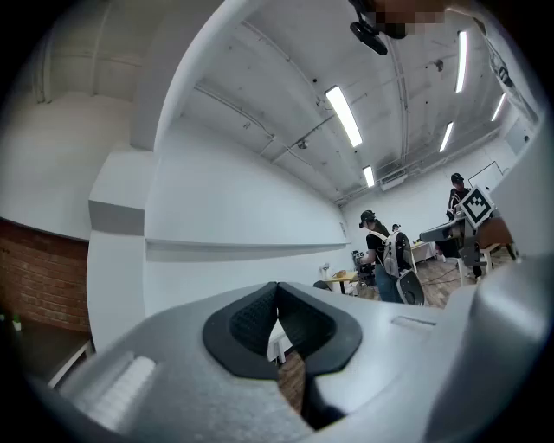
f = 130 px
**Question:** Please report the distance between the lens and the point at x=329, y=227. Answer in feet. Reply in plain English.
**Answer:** 11.1 feet from the camera.

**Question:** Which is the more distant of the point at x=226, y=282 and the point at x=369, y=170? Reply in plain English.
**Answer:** It would be the point at x=369, y=170.

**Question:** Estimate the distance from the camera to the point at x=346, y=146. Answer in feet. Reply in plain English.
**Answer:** It's roughly 8.7 feet from the lens.

